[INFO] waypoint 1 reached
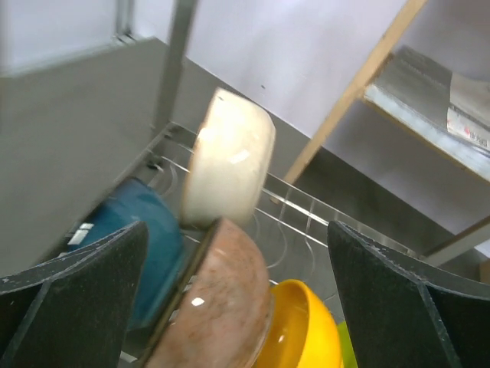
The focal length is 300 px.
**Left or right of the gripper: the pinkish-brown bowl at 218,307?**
Left.

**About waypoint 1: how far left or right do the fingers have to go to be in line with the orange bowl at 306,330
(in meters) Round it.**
0.05 metres to the right.

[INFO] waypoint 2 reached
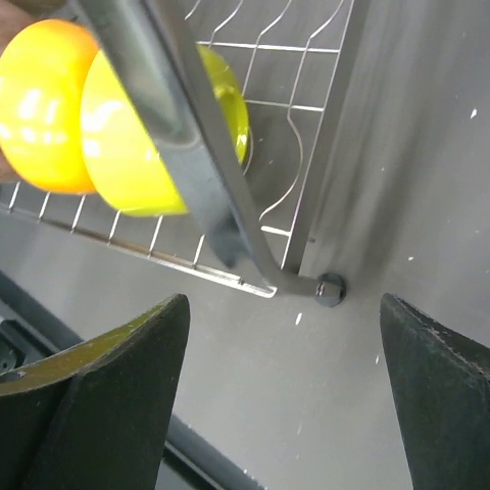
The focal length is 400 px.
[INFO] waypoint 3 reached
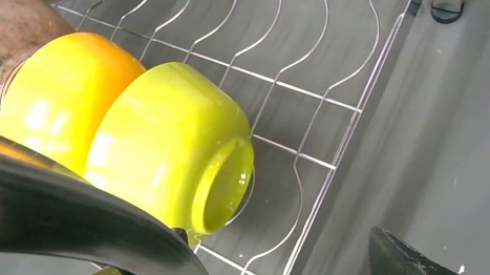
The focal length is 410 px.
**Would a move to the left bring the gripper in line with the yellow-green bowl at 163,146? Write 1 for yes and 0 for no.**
1

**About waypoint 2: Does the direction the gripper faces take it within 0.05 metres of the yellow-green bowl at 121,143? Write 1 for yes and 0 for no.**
0

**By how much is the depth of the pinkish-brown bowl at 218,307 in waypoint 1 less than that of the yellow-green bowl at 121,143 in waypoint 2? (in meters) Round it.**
0.03 metres.

